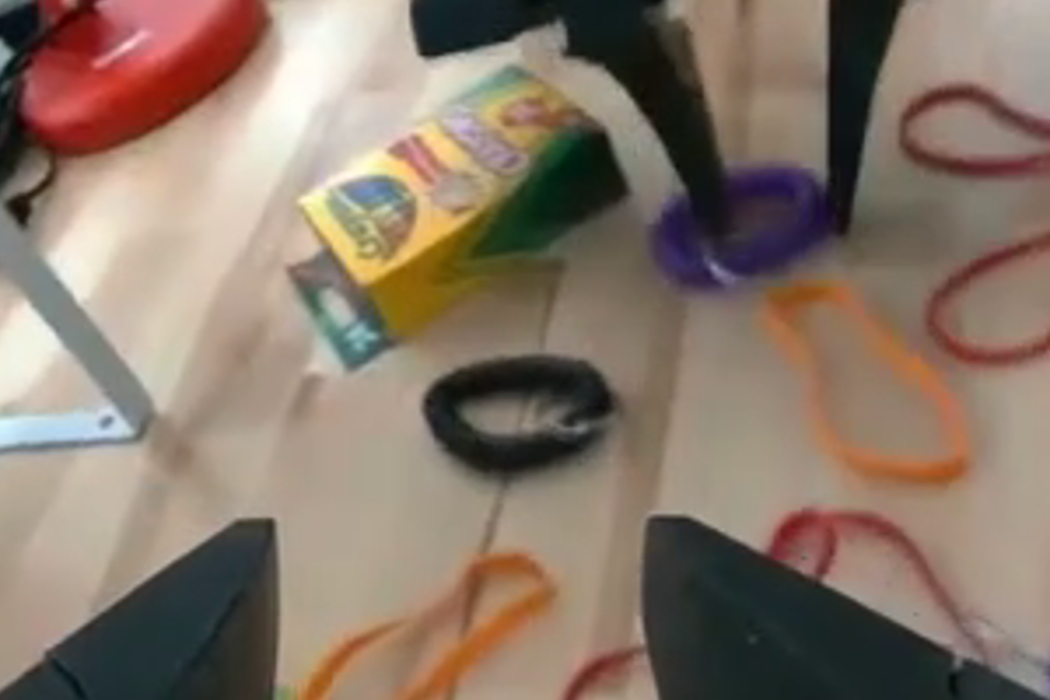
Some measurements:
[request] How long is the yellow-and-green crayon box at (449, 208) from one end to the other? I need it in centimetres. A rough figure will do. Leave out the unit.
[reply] 12
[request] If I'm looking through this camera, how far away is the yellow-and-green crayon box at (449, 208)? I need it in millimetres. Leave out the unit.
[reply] 379
